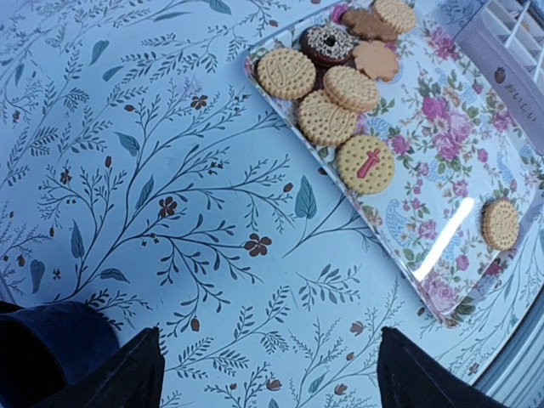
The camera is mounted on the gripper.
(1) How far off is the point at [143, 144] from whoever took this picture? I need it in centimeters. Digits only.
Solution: 22
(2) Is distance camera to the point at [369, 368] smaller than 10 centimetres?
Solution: No.
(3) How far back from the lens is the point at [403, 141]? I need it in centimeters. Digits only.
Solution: 23
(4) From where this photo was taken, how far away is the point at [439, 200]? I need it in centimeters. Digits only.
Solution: 22
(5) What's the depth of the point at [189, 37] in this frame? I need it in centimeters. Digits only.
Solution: 24
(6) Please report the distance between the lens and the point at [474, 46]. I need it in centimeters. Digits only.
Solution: 22
